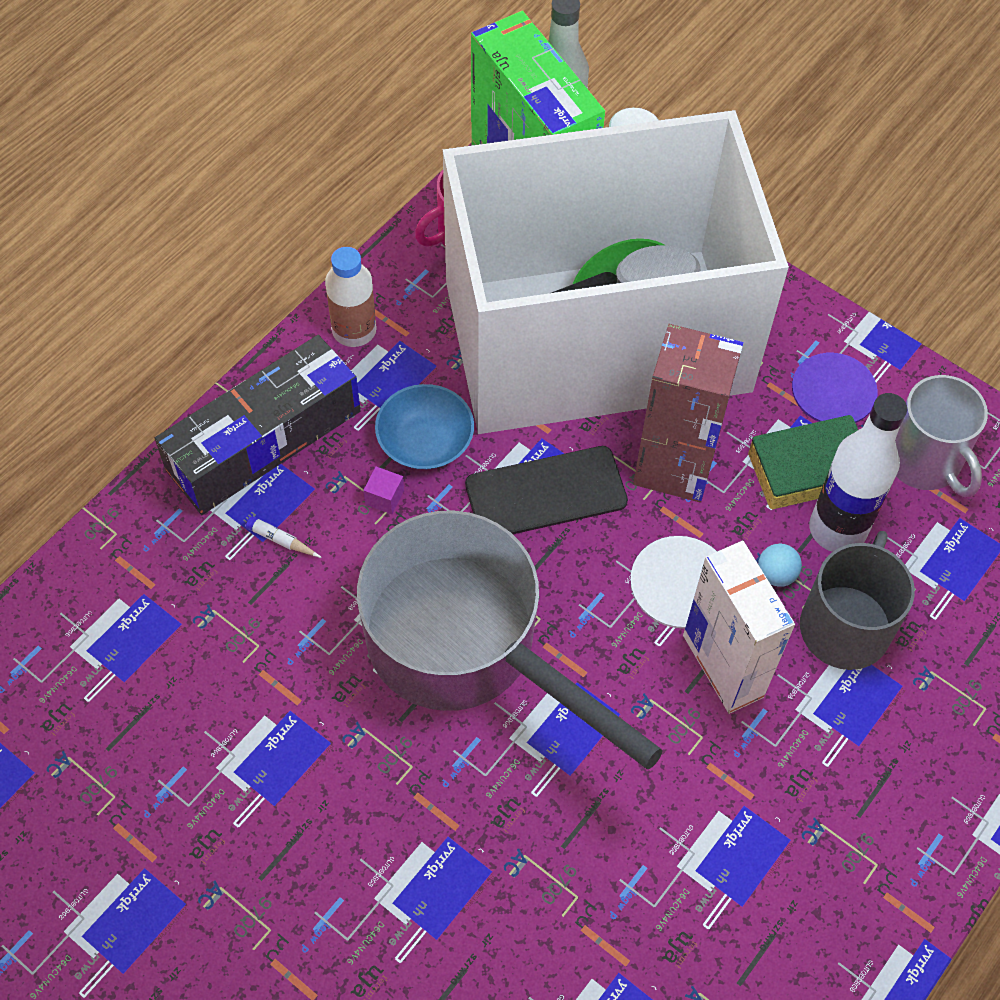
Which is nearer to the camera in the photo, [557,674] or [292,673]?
[557,674]

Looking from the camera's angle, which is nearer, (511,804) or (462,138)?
(511,804)

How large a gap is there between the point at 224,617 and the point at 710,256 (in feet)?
2.17

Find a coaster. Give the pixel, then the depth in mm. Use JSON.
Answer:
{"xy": [834, 387], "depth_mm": 1696}

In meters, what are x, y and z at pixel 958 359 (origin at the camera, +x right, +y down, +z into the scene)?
(0.742, -0.228, 2.557)

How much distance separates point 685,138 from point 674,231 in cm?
15.2

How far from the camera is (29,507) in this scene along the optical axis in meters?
2.40

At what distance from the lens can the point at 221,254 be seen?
8.658 feet

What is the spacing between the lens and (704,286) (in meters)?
1.51

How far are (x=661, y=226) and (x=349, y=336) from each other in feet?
1.19

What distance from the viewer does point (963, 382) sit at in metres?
1.59

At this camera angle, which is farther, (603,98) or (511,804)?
(603,98)

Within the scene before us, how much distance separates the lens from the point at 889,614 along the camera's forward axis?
155.6cm

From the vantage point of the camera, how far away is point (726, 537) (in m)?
1.61

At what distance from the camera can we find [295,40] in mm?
2874

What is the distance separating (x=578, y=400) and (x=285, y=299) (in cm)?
107.0

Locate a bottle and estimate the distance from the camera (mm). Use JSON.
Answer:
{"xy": [350, 299], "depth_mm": 1642}

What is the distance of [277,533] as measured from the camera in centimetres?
159.1

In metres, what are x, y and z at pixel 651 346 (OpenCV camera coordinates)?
(0.152, -0.154, 1.581)
